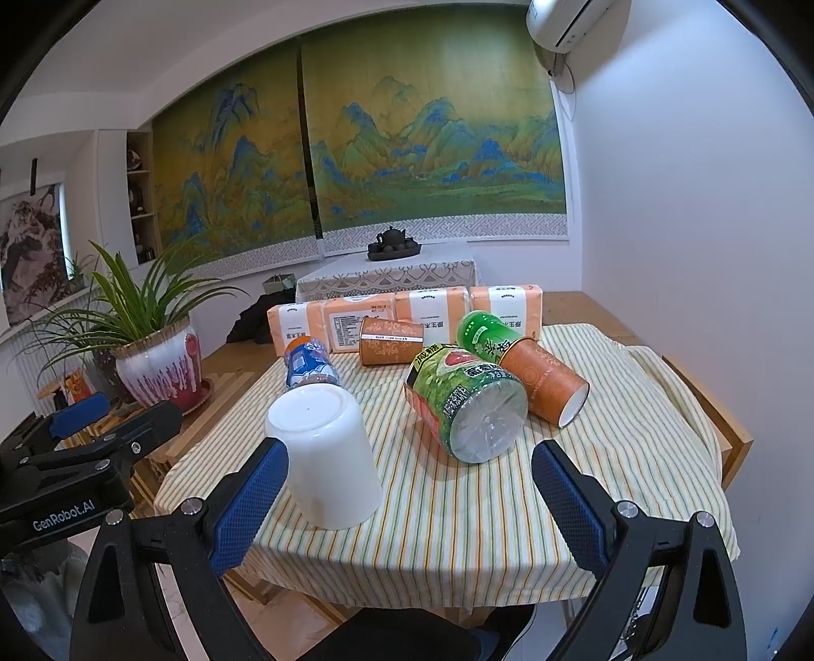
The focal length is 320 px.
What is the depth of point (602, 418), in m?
0.286
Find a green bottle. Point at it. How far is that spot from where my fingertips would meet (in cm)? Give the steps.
Where the fingertips would meet: at (411, 439), depth ≈ 12.9 cm
Green bottle: at (468, 407), depth ≈ 22.8 cm
Forward = object depth − fingertip depth = 22.8 − 12.9 = 9.9 cm
Right of the fingertips ≈ 4.3 cm
Down from the fingertips ≈ 0.4 cm
Distance = √(forward² + right² + down²) = √(9.9² + 4.3² + 0.4²) = 10.8 cm
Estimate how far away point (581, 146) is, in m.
1.275
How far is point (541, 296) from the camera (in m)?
0.441
